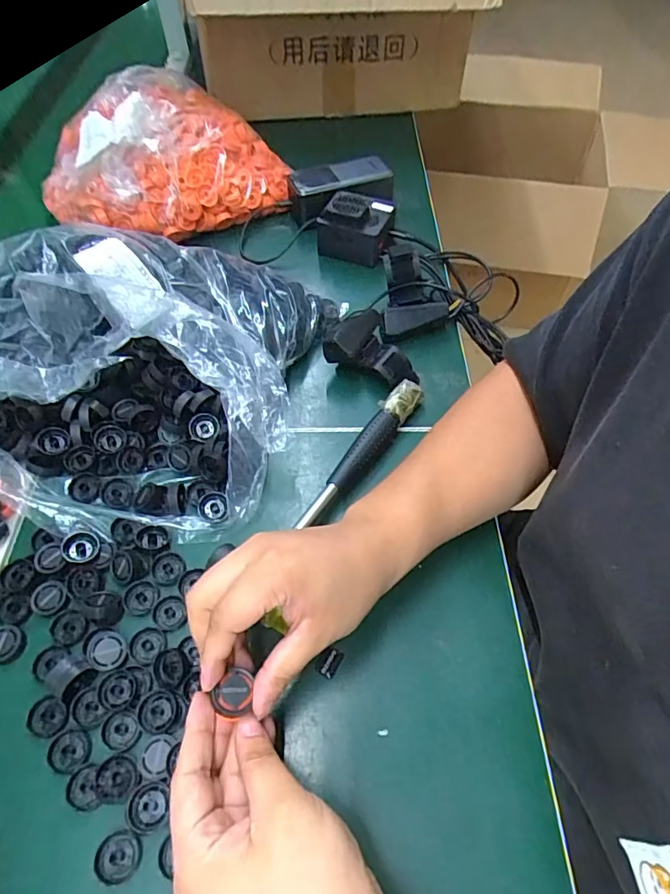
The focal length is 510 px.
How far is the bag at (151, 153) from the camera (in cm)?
64.7
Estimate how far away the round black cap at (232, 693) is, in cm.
28.9
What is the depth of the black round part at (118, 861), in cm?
30.0
